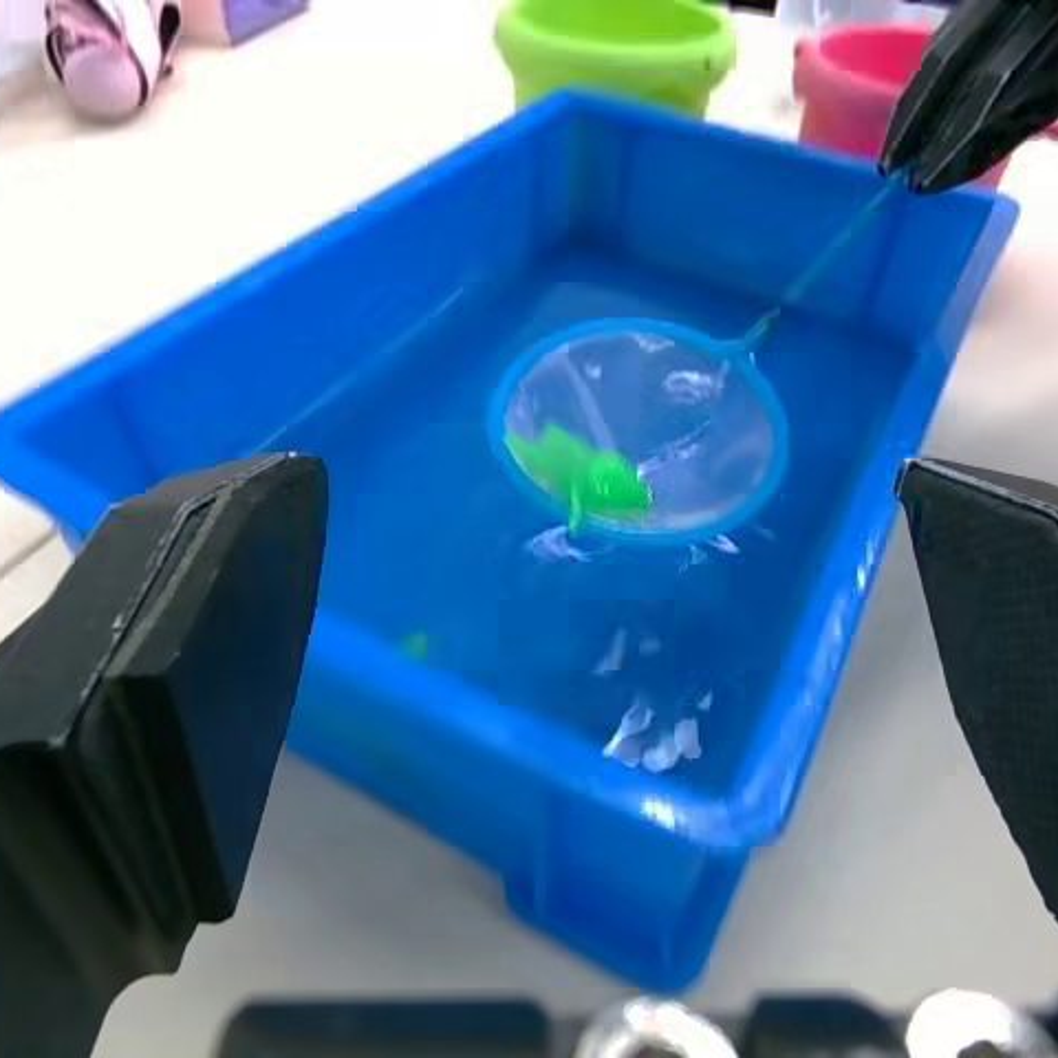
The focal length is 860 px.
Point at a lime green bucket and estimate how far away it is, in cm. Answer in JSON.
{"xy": [664, 54], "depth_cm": 39.3}
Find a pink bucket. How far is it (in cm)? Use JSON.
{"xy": [860, 82], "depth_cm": 38.3}
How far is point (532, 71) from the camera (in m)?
0.41
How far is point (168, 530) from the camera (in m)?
0.07
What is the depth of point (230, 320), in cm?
25.1
